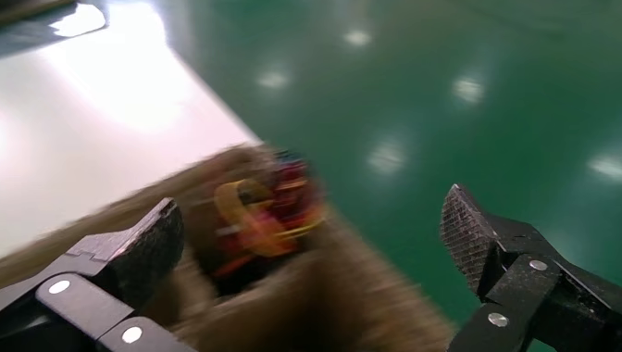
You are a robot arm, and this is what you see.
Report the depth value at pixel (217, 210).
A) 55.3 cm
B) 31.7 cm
B

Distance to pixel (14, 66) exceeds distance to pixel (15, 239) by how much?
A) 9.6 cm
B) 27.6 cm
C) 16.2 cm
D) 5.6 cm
B

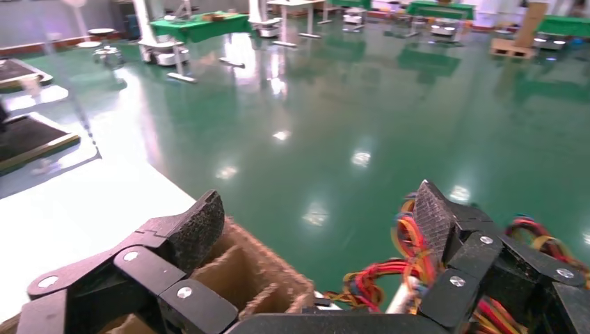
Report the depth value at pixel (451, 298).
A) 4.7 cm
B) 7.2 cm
B

